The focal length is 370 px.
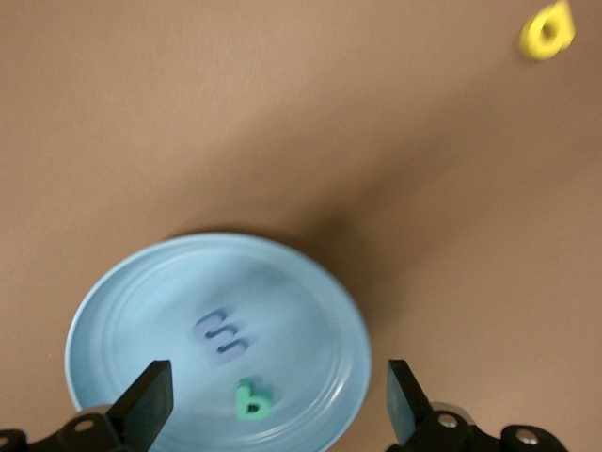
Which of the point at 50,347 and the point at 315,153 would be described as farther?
the point at 50,347

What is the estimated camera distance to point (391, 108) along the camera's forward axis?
0.224m

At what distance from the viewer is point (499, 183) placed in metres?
0.243

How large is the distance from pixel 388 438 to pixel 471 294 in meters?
0.139

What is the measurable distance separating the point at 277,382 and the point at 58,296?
162mm

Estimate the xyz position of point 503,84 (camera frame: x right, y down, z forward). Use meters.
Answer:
(0.124, -0.091, 0.225)

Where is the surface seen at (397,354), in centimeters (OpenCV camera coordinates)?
(7.1, 9.4, 27.5)

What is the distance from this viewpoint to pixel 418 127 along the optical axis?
0.229 metres

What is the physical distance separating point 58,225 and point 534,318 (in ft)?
1.120

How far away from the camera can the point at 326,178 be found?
23.3cm

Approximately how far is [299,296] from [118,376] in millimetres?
139

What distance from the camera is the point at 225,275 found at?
0.239 meters

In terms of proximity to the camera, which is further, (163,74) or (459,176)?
(459,176)

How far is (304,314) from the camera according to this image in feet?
0.822

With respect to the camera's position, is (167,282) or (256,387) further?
(256,387)

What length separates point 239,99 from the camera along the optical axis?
216mm

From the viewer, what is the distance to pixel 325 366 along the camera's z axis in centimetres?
26.1
